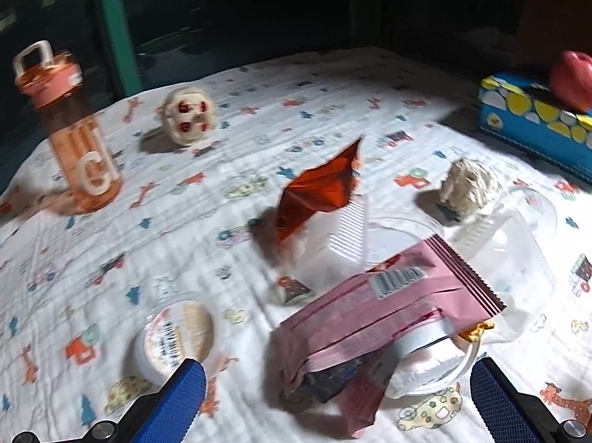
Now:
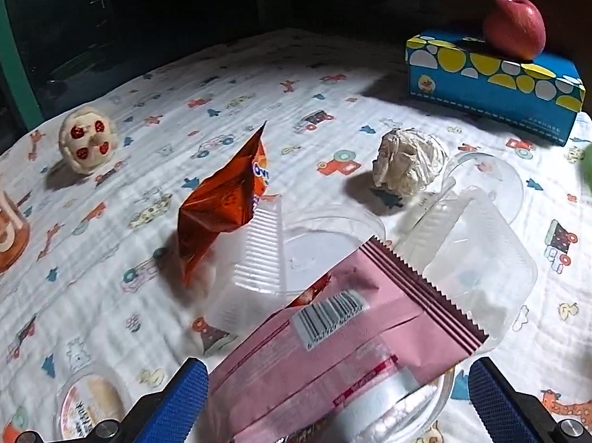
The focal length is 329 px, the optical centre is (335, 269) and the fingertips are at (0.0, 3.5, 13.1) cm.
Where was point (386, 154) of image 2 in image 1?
[453, 177]
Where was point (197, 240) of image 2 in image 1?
[295, 216]
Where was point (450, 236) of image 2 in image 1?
[491, 242]
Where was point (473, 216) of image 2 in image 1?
[512, 233]
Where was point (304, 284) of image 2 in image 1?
[379, 259]
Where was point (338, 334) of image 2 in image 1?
[403, 291]
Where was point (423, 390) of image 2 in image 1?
[455, 350]
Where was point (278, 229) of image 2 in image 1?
[364, 218]
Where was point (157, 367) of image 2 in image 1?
[240, 308]
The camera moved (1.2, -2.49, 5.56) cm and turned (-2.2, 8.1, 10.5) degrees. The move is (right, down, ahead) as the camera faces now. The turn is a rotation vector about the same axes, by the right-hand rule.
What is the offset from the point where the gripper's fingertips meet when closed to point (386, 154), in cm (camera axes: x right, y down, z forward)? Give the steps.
Same point in image 1: (453, 177)
Lens distortion: small
Corrected for the turn = (453, 177) rotated by (2.2, -8.1, -10.5) degrees = (385, 151)
Parallax in y = 151 - 154 = -3 px, too small to triangulate
Depth ≈ 24.1 cm
Right of the camera ≈ 4.0 cm
Down from the camera ≈ -8.9 cm
From the fingertips = (right, down, depth) - fingertips = (4.0, -8.9, 24.1) - (0.0, 3.5, 13.1) = (4.0, -12.4, 11.0) cm
Between the fingers? no
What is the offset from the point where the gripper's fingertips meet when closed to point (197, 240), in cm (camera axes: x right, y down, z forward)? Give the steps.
Same point in image 1: (295, 216)
Lens distortion: too large to triangulate
Depth ≈ 19.7 cm
Right of the camera ≈ -8.8 cm
Down from the camera ≈ -1.8 cm
From the fingertips = (right, down, depth) - fingertips = (-8.8, -1.8, 19.7) - (0.0, 3.5, 13.1) = (-8.8, -5.3, 6.6) cm
Between the fingers? no
